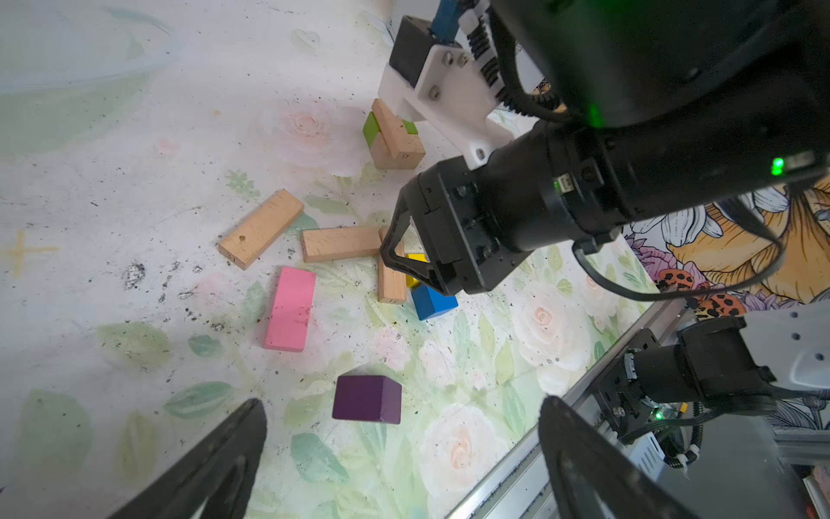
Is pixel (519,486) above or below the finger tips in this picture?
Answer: In the picture, pixel (519,486) is below the finger tips.
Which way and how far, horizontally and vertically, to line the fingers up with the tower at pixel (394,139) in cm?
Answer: The move is 0.8 cm to the left and 4.4 cm up.
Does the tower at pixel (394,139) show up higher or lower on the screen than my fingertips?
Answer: The tower at pixel (394,139) is higher in the shot.
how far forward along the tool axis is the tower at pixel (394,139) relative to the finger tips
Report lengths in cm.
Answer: That'd be 28.4 cm.
